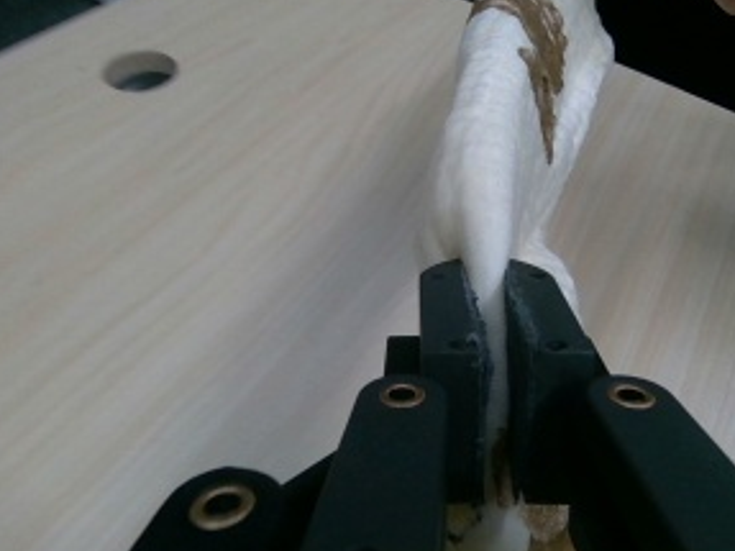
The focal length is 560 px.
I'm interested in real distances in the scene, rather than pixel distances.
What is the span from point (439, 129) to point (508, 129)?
0.919ft

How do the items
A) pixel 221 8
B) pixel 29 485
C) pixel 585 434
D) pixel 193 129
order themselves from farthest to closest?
pixel 221 8
pixel 193 129
pixel 29 485
pixel 585 434

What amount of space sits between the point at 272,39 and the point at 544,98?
346mm

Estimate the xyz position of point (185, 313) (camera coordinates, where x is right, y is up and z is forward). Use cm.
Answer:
(-9.1, -1.9, 29.4)

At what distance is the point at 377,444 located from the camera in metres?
0.062

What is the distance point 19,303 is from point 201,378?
102mm

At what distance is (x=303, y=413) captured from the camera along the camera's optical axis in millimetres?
264

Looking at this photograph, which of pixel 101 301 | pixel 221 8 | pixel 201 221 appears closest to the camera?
pixel 101 301

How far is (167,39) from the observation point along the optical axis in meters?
0.436

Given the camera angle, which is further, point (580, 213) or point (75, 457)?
point (580, 213)

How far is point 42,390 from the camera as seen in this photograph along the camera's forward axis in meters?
0.268

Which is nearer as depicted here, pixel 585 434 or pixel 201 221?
pixel 585 434

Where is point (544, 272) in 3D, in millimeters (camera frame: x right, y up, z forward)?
(32, 0, 97)

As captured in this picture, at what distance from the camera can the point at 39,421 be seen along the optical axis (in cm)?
26.1

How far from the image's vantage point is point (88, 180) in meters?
0.347

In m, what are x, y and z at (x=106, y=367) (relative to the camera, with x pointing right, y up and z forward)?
(-0.122, -0.043, 0.276)

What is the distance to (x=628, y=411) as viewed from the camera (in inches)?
2.54

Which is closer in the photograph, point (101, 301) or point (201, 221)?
point (101, 301)

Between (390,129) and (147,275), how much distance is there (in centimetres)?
18.5

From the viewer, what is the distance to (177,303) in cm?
29.7

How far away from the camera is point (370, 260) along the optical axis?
0.318 m

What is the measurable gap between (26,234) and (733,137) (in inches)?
19.00

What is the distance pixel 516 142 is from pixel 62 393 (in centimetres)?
24.0
